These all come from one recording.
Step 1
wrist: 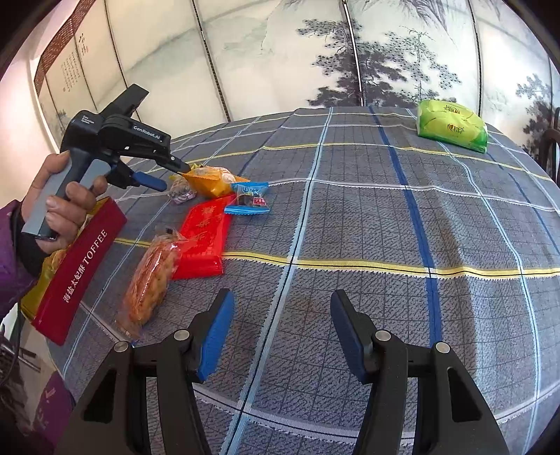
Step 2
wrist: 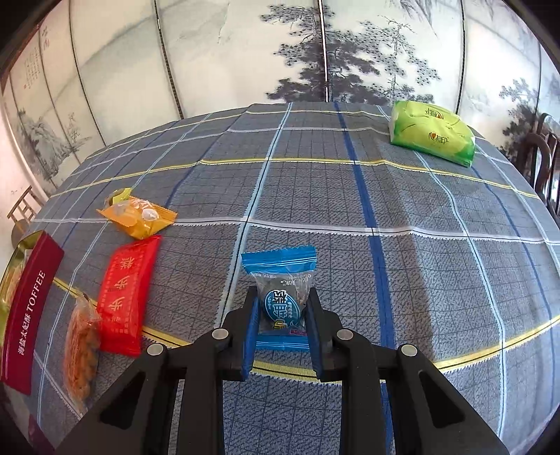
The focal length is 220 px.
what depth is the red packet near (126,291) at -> 0.133 m
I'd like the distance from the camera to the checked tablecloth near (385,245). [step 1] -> 0.151 m
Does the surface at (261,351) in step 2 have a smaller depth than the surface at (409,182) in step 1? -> yes
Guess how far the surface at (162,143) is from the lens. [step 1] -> 0.191 m
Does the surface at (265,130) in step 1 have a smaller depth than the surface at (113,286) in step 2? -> no
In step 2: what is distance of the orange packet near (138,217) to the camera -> 0.162 m
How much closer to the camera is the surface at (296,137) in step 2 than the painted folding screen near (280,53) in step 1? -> 0.212 m
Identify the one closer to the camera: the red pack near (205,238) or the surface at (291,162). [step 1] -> the red pack near (205,238)
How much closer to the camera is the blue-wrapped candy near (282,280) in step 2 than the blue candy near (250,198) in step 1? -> 0.088 m
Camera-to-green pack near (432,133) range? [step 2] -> 0.212 m
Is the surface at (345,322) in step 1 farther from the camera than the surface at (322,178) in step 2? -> no
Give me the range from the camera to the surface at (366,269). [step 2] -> 0.140 m
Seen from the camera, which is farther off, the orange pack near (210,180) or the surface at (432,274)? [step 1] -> the orange pack near (210,180)
